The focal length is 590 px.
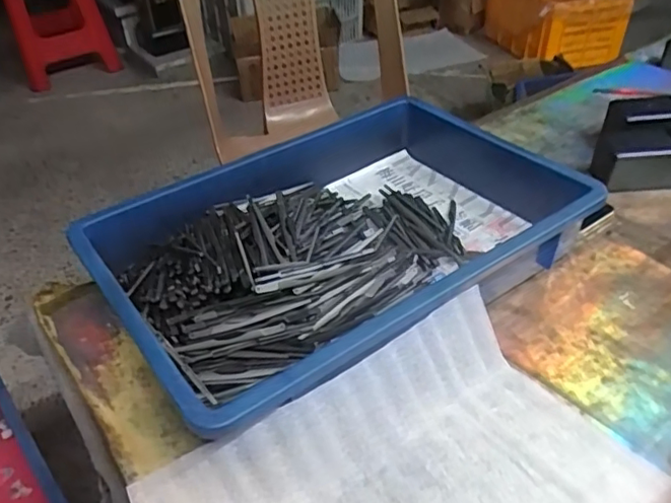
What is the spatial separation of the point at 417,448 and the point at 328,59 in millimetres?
1544

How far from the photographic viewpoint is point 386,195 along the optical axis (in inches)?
26.05

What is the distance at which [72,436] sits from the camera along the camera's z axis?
101.4 cm

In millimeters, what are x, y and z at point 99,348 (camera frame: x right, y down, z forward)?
(-210, 86, 524)

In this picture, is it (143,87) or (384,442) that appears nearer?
(384,442)

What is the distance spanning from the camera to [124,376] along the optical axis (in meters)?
0.50

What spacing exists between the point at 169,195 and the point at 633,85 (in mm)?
690

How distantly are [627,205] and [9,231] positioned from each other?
145.6 cm

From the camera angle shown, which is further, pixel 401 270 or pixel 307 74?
pixel 307 74

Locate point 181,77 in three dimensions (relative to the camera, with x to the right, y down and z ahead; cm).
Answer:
(-50.9, -57.4, 194.6)

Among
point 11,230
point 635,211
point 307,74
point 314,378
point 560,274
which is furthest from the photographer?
point 11,230

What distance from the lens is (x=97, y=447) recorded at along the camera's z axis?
0.46m

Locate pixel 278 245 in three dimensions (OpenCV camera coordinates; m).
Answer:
(-0.050, -0.005, 0.521)

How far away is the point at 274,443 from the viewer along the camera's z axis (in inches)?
16.03

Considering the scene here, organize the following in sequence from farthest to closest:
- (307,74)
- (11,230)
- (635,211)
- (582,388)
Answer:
(11,230), (307,74), (635,211), (582,388)

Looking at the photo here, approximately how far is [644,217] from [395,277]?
321mm

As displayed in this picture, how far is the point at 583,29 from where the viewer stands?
203.2 cm

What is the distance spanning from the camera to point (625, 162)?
66.2 centimetres

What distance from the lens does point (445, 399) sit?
460mm

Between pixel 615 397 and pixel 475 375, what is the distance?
10.7 centimetres

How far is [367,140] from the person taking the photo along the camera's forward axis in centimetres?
70.3

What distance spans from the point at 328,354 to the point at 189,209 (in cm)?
25.8
